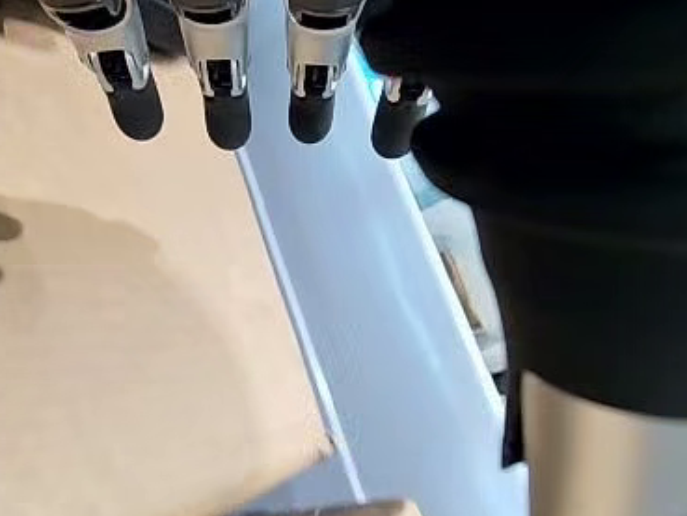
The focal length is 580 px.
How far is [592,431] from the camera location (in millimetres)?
70

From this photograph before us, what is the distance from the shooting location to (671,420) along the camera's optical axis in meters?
0.066

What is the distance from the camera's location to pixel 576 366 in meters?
0.068

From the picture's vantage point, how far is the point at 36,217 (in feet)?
0.604

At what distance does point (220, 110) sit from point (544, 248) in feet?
0.431

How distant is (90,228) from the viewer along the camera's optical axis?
0.203 meters

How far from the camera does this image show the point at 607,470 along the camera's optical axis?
2.82 inches

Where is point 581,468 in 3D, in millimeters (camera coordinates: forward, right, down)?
(73, 28, 25)

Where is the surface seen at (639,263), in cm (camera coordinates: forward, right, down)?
(5.9, 2.7, 0.1)

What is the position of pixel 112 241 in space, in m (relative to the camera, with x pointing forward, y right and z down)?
(0.209, -0.087, -0.006)

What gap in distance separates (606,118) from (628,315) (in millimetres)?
20

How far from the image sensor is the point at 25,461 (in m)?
0.148

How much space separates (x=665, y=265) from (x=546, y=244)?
0.033 feet

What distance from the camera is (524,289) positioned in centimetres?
6.8

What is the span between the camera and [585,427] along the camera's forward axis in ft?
0.231
